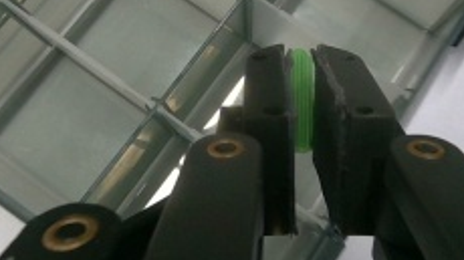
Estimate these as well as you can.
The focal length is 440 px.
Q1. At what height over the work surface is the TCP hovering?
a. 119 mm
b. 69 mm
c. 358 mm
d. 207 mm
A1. b.

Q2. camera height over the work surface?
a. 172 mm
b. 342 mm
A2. a.

